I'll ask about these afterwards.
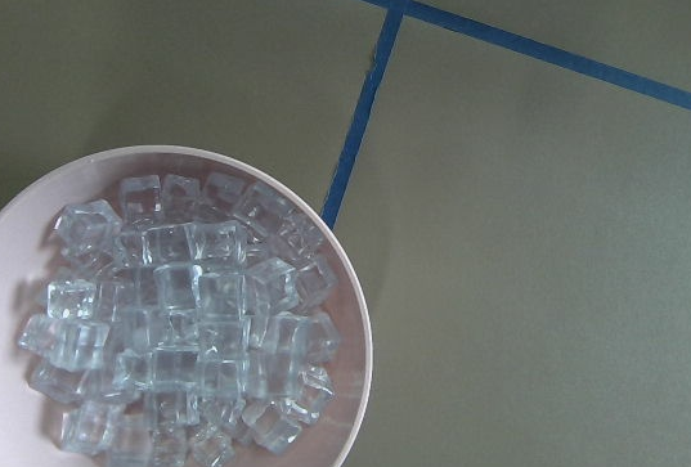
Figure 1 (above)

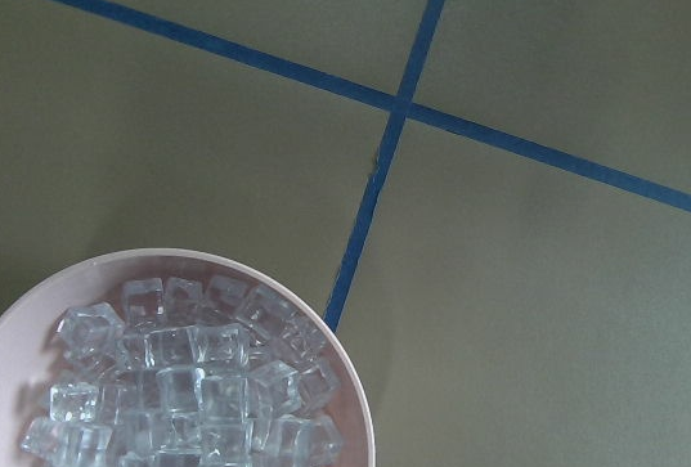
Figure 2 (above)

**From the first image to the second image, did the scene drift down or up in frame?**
Down

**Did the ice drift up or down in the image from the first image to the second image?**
Down

